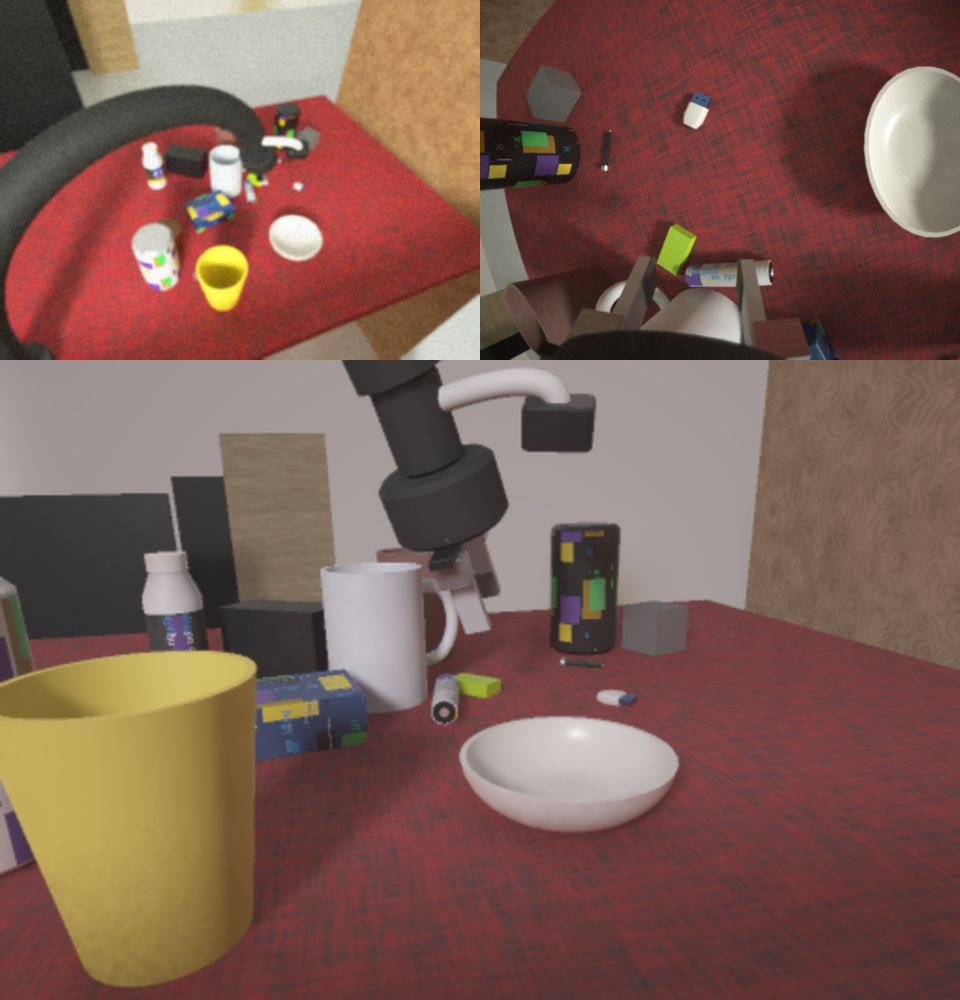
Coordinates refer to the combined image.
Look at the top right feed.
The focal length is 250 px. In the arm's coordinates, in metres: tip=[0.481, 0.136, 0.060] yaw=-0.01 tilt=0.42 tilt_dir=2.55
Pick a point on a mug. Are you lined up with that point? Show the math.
Mug: at (687, 313)
Where the gripper would land: (738, 233)
Gap right in the picture ≈ -0.023 m
Gap up in the picture ≈ -0.053 m
Picture right, in the arm's axes = (cos(yaw), sin(yaw)) = (cos(-0.01), sin(-0.01)) = (1.000, -0.010)
Picture up, in the arm's axes = (-sin(yaw), cos(yaw)) = (0.010, 1.000)
Move = gap right × picture right + gap up × picture up = -0.023 × (1.000, -0.010) + (-0.053) × (0.010, 1.000) = (-0.024, -0.053) m
Target = tip + move = (0.481, 0.136) + (-0.024, -0.053) = (0.457, 0.083) m
Length of the move = √((-0.024)² + (-0.053)²) = 0.058 m
Lined up (within 0.02 m)? 0.058 ≥ 0.02, so no
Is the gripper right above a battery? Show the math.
Battery: at (725, 274)
Where the gripper would land: (738, 233)
Gap right in the picture ≈ -0.004 m
Gap up in the picture ≈ -0.027 m
Picture right, in the arm's axes = (cos(yaw), sin(yaw)) = (cos(-0.01), sin(-0.01)) = (1.000, -0.010)
Picture up, in the arm's axes = (-sin(yaw), cos(yaw)) = (0.010, 1.000)
Move = gap right × picture right + gap up × picture up = -0.004 × (1.000, -0.010) + (-0.027) × (0.010, 1.000) = (-0.004, -0.027) m
Target = tip + move = (0.481, 0.136) + (-0.004, -0.027) = (0.477, 0.109) m
Length of the move = √((-0.004)² + (-0.027)²) = 0.027 m
Lined up (within 0.02 m)? 0.027 ≥ 0.02, so no
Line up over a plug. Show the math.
Plug: at (696, 110)
Where the gripper would land: (738, 233)
Gap right in the picture ≈ -0.032 m
Gap up in the picture ≈ 0.092 m
Picture right, in the arm's axes = (cos(yaw), sin(yaw)) = (cos(-0.01), sin(-0.01)) = (1.000, -0.010)
Picture up, in the arm's axes = (-sin(yaw), cos(yaw)) = (0.010, 1.000)
Move = gap right × picture right + gap up × picture up = -0.032 × (1.000, -0.010) + 0.092 × (0.010, 1.000) = (-0.031, 0.092) m
Target = tip + move = (0.481, 0.136) + (-0.031, 0.092) = (0.450, 0.228) m
Length of the move = √((-0.031)² + 0.092²) = 0.097 m
Lined up to begin with (within 0.02 m)? 0.097 ≥ 0.02, so no
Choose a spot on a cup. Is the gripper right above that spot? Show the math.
Cup: at (554, 302)
Where the gripper would land: (738, 233)
Gap right in the picture ≈ -0.131 m
Gap up in the picture ≈ -0.063 m
Picture right, in the arm's axes = (cos(yaw), sin(yaw)) = (cos(-0.01), sin(-0.01)) = (1.000, -0.010)
Picture up, in the arm's axes = (-sin(yaw), cos(yaw)) = (0.010, 1.000)
Move = gap right × picture right + gap up × picture up = -0.131 × (1.000, -0.010) + (-0.063) × (0.010, 1.000) = (-0.132, -0.062) m
Target = tip + move = (0.481, 0.136) + (-0.132, -0.062) = (0.349, 0.074) m
Length of the move = √((-0.132)² + (-0.062)²) = 0.146 m
Lined up (within 0.02 m)? 0.146 ≥ 0.02, so no
